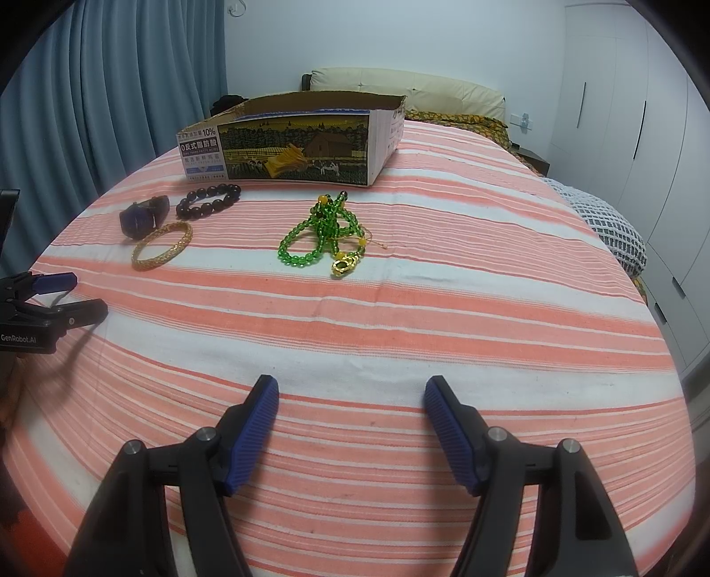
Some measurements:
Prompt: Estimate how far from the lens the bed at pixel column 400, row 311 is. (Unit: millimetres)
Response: 154

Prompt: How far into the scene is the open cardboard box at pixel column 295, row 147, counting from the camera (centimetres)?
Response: 25.4

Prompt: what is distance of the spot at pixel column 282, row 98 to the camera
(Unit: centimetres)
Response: 36.5

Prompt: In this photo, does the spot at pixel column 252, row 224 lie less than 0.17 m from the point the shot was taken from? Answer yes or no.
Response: No

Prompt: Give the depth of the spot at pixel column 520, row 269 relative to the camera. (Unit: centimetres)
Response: 18.2

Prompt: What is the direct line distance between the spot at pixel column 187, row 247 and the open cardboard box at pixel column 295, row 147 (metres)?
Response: 0.155

